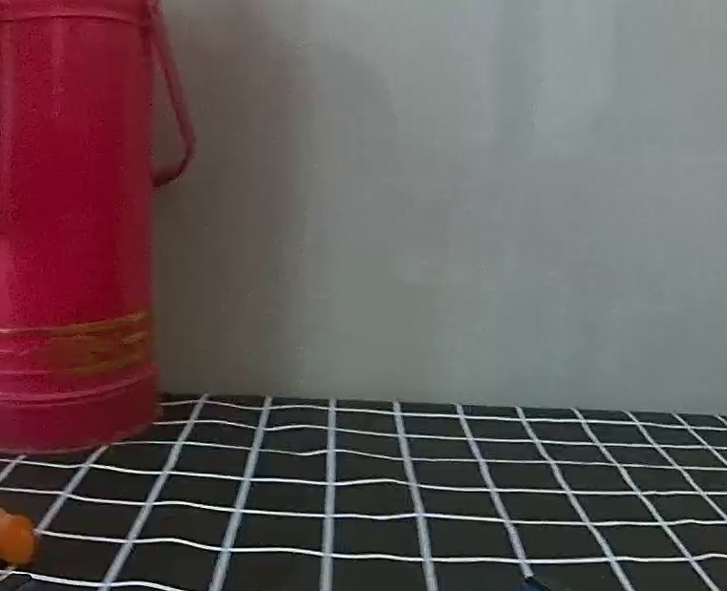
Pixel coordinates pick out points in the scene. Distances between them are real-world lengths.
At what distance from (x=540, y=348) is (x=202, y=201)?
277 millimetres

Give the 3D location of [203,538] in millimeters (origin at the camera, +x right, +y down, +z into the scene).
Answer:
(-74, 112, 313)

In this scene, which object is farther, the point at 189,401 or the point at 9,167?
the point at 189,401

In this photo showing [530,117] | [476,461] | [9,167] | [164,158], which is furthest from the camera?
[530,117]

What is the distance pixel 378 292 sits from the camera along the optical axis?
0.533m

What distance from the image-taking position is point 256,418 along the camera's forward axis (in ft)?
1.540

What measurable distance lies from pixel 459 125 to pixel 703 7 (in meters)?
0.244

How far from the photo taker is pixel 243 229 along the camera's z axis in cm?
52.2

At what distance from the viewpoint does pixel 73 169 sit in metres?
0.379

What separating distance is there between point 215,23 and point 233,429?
0.296 m

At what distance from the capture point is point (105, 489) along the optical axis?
0.352 metres

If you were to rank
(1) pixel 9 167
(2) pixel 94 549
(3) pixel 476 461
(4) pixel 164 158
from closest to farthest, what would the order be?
(2) pixel 94 549
(1) pixel 9 167
(3) pixel 476 461
(4) pixel 164 158

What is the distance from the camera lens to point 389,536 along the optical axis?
32.9 centimetres

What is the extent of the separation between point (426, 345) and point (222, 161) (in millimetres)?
203

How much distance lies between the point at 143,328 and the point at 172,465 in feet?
0.318

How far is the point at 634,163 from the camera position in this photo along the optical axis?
53.0cm

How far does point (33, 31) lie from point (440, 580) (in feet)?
1.153

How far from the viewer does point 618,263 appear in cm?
53.9

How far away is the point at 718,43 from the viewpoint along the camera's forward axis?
20.46 inches

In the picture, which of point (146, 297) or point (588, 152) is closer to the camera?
point (146, 297)

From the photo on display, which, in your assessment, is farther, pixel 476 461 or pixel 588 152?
pixel 588 152

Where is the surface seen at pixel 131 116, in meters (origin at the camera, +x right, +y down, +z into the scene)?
(-0.134, -0.110, 0.403)

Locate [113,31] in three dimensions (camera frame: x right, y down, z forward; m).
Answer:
(-0.139, -0.157, 0.379)
